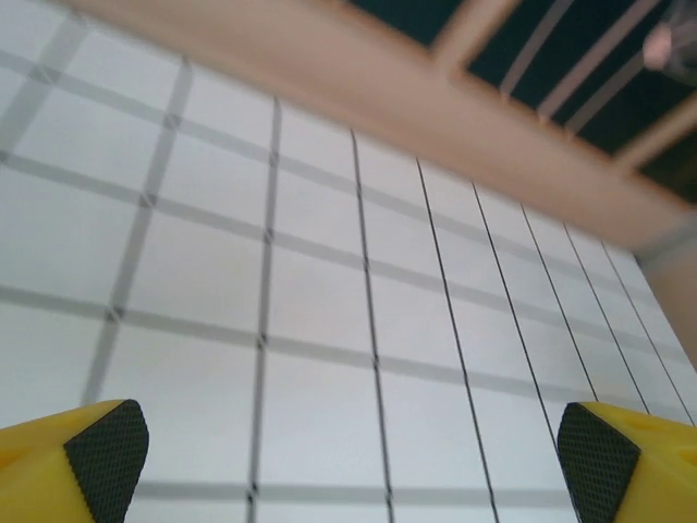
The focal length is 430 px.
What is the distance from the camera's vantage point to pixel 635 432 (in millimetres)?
73

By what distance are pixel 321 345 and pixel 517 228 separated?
15.78 inches

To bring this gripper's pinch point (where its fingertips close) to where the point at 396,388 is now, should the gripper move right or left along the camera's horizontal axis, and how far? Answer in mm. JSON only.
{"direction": "right", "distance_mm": 40}

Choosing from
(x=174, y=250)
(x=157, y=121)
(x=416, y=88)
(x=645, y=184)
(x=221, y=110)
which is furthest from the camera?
(x=645, y=184)

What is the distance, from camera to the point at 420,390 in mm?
366

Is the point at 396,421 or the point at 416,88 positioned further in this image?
the point at 416,88

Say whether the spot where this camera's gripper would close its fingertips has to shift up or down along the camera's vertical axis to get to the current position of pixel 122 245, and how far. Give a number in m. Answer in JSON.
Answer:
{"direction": "up", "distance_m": 0.047}

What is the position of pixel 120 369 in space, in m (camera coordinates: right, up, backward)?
(-0.137, -0.064, -0.259)

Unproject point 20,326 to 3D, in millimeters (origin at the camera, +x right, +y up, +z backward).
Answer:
(-187, -36, -245)

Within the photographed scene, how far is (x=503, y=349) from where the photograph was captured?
0.452 metres

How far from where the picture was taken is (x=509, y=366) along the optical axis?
0.442 metres

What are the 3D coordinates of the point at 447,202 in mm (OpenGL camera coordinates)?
(130, 80, -557)

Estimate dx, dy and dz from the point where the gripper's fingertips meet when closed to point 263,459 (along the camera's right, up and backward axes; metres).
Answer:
(-0.054, -0.090, -0.178)

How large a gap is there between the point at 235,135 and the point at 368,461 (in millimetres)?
318

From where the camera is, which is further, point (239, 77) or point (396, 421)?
point (239, 77)

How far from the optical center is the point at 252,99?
0.469 meters

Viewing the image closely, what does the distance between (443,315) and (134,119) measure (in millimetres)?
338

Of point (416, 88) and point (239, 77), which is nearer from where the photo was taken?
point (239, 77)

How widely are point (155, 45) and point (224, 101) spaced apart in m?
0.092

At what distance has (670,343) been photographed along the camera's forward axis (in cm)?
66.8

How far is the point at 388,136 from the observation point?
0.566 m

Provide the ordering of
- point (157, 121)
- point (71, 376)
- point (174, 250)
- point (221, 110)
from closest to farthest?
1. point (71, 376)
2. point (174, 250)
3. point (157, 121)
4. point (221, 110)

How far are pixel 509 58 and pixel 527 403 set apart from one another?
1.286ft

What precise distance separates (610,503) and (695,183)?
83.5 cm

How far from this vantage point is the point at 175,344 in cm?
28.4

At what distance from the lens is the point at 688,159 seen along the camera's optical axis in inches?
25.80

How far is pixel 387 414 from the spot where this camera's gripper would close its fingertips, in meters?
0.259
